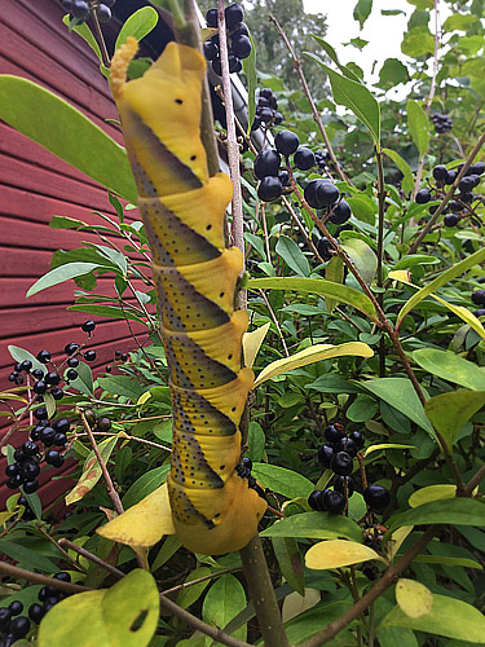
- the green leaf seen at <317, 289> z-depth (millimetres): 185
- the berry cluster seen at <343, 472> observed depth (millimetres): 194
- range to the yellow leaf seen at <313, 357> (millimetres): 181
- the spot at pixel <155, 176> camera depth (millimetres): 161
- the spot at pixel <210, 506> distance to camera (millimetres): 169
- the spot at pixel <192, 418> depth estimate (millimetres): 184
